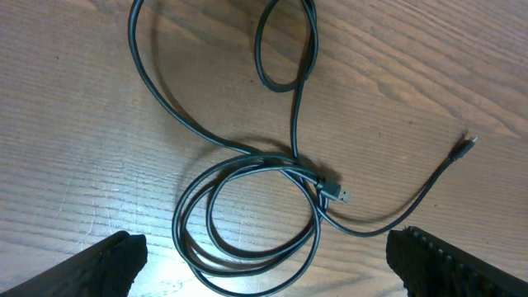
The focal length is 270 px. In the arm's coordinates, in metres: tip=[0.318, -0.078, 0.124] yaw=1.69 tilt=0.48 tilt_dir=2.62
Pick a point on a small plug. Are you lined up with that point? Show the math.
Small plug: pixel (463, 148)
Going straight down, the gripper lands at: (217, 177)
Error right in the picture ~ 0.261 m
Error up in the picture ~ 0.021 m
Picture right, in the arm's axes = (cos(yaw), sin(yaw)) = (cos(1.69), sin(1.69)) = (-0.119, 0.993)
Picture up, in the arm's axes = (-sin(yaw), cos(yaw)) = (-0.993, -0.119)
Move = error right * picture right + error up * picture up = 0.261 * (-0.119, 0.993) + 0.021 * (-0.993, -0.119) = (-0.052, 0.257) m
New position = tip + move = (0.318, -0.078) + (-0.052, 0.257) = (0.266, 0.179) m
Length of the move = sqrt((-0.052)**2 + 0.257**2) = 0.262 m
Lined up (within 0.02 m)? 0.262 >= 0.02, so no
